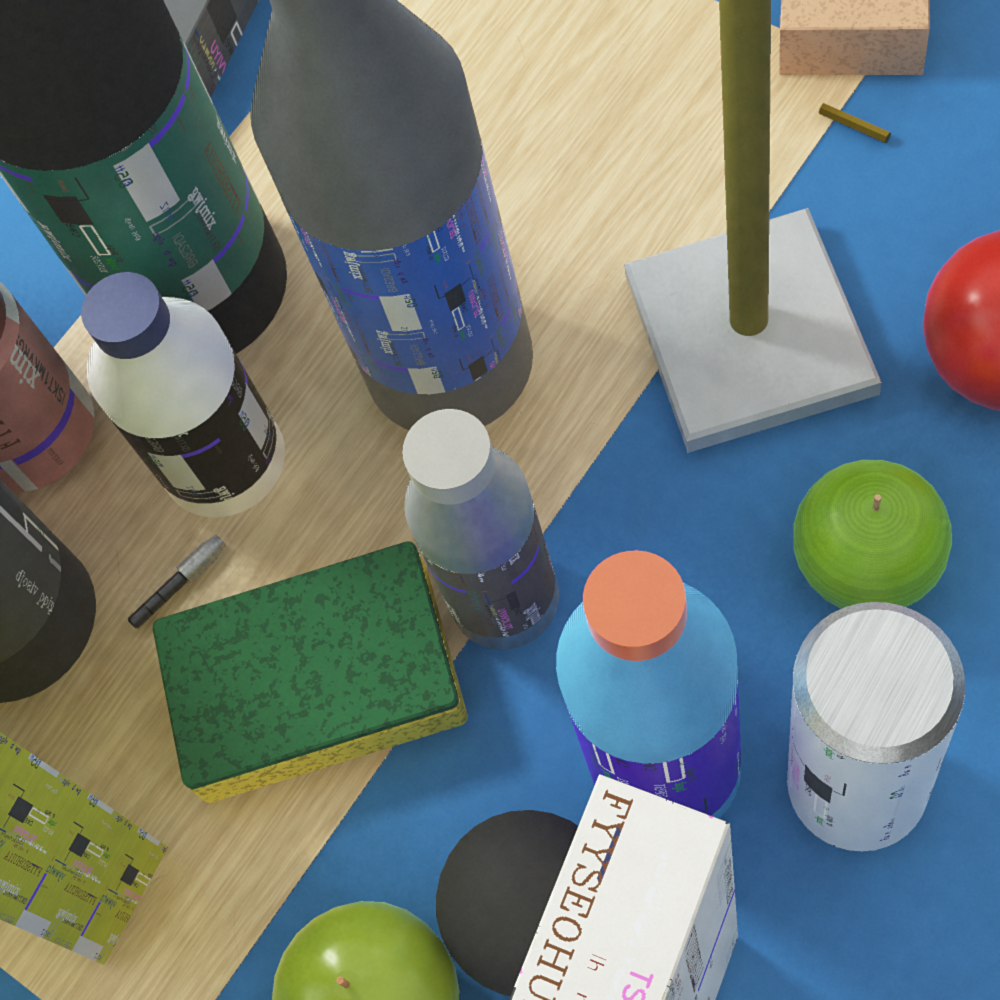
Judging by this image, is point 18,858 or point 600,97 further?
point 600,97

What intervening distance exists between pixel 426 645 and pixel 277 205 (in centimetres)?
24.9

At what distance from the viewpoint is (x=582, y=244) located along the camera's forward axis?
2.495 feet

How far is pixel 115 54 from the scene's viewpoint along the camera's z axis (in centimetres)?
58.9

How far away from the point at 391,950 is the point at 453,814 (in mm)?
85

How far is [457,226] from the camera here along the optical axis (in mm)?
603

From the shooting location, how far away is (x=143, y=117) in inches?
24.37

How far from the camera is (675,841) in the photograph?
0.461 m

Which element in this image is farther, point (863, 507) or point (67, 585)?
point (67, 585)

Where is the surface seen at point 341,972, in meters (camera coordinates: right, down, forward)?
(-0.055, 0.164, 0.581)

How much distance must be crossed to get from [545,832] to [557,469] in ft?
0.586

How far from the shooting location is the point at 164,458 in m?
0.676

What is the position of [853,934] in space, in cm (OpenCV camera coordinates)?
(13.1, 16.1, 62.2)

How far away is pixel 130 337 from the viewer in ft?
2.020

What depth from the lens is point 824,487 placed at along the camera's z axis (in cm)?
64.5

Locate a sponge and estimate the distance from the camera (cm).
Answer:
[307, 673], 66.3 cm

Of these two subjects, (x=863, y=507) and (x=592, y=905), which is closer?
(x=592, y=905)

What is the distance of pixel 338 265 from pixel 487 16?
0.265 metres
